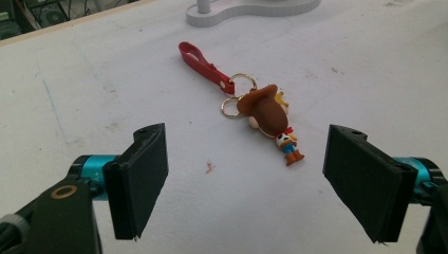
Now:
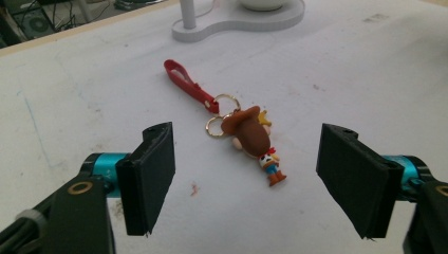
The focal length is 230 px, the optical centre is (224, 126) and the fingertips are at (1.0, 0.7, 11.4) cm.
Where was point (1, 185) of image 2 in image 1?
[21, 159]
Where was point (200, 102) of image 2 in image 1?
[215, 83]
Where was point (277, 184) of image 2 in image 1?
[294, 164]
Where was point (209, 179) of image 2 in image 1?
[225, 158]
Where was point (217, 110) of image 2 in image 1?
[232, 91]
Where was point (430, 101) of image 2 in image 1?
out of view
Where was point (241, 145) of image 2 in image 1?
[257, 124]
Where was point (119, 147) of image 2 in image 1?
[134, 126]
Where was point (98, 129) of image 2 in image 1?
[114, 109]
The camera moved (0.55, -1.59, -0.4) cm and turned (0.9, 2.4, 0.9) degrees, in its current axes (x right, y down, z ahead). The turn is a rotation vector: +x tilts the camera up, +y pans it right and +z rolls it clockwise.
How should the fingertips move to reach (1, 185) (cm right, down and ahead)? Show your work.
Match in image 1: (21, 159)
Lens distortion: small
With the camera's turn undone = (21, 159) rotated by (-0.9, -2.4, -0.9) degrees = (3, 167)
Disparity in y = 167 - 185 = -18 px
Pixels from centre = 167 - 126 = 41 px
Depth = (focal length * move down - pixels from centre * move ahead) / disparity = (230 * (-1.59) - 41 * (-0.4)) / (-18) = (-365.7 - (-16.4)) / (-18) = -349.3 / (-18) = 19.4 cm
Right of the camera = (x - centre x) * depth / focal length = (1 - 224) * 19.4 / 230 = -18.8 cm
Down from the camera = (y - centre y) * depth / focal length = (185 - 126) * 19.4 / 230 = 5.0 cm
From the fingertips = (right, down, depth) - fingertips = (-18.8, 5.0, 19.4) - (1.0, 0.7, 11.4) = (-19.8, 4.3, 8.0) cm
Between the fingers? no
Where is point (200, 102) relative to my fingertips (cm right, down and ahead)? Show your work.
Match in image 1: (215, 83)
Lens distortion: small
With the camera's turn undone = (215, 83) rotated by (-0.9, -2.4, -0.9) degrees = (205, 87)
Disparity in y = 87 - 102 = -15 px
Pixels from centre = 87 - 126 = -39 px
Depth = (focal length * move down - pixels from centre * move ahead) / disparity = (230 * (-1.59) - (-39) * (-0.4)) / (-15) = (-365.7 - 15.6) / (-15) = -381.3 / (-15) = 25.4 cm
Right of the camera = (x - centre x) * depth / focal length = (200 - 224) * 25.4 / 230 = -2.7 cm
Down from the camera = (y - centre y) * depth / focal length = (102 - 126) * 25.4 / 230 = -2.7 cm
From the fingertips = (right, down, depth) - fingertips = (-2.7, -2.7, 25.4) - (1.0, 0.7, 11.4) = (-3.7, -3.4, 14.0) cm
Between the fingers? no
